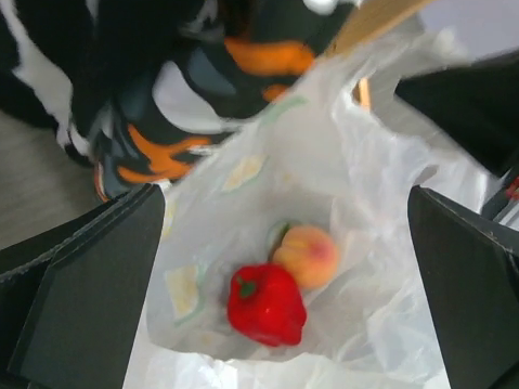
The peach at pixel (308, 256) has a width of 7.3 cm.
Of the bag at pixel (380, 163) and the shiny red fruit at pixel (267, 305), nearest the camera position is the bag.
